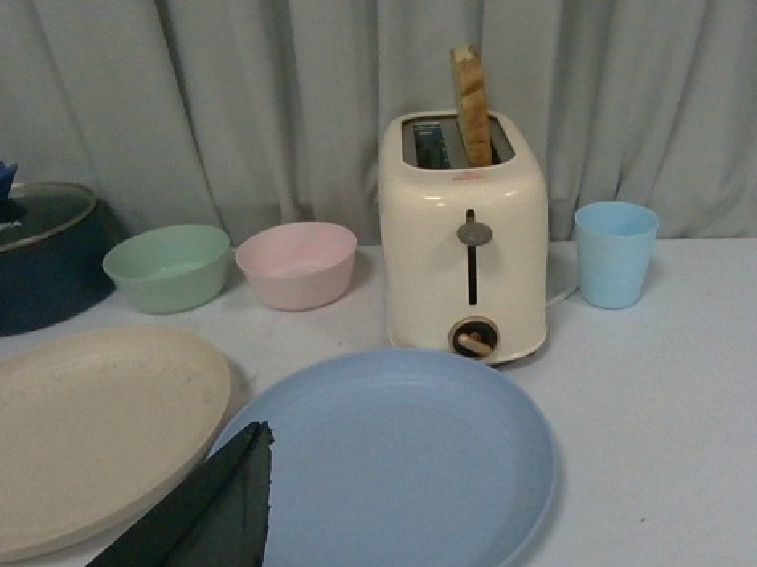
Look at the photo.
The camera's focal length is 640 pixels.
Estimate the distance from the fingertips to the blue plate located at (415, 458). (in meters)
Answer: That's about 0.354 m.
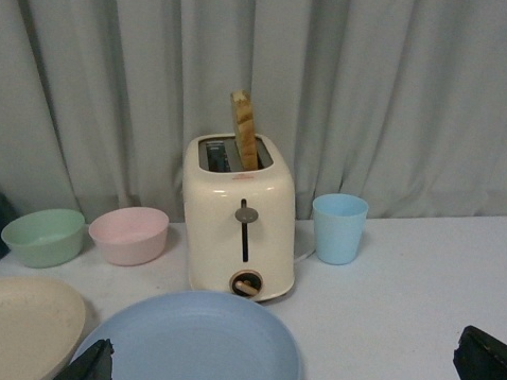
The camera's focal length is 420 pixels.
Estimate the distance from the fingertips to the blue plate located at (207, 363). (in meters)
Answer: That's about 0.354 m.
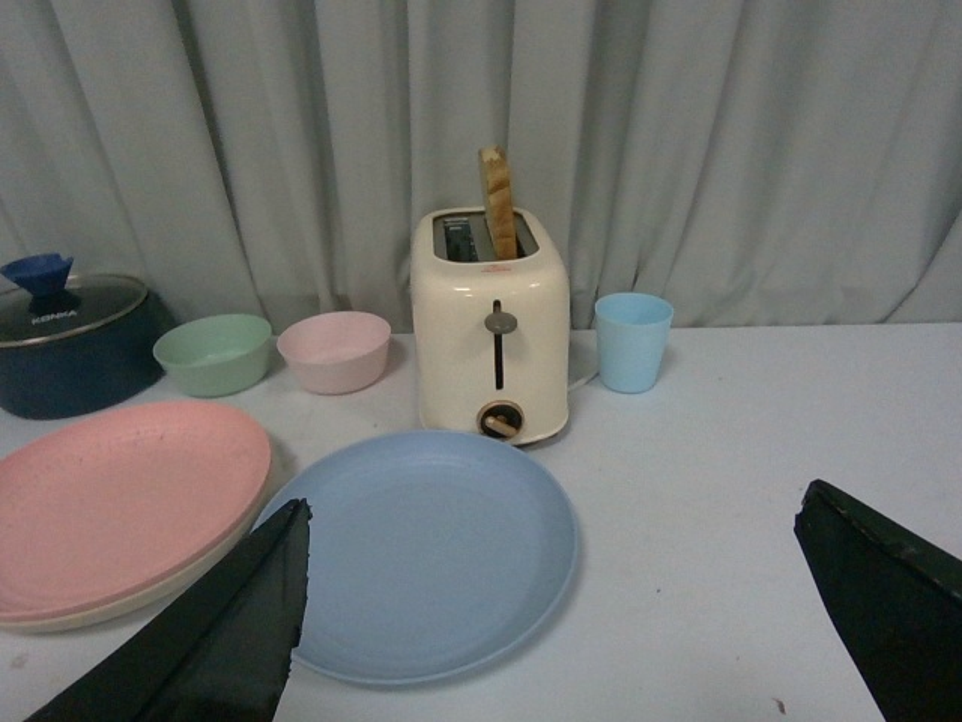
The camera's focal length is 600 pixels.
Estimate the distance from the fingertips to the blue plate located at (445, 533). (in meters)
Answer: That's about 0.354 m.
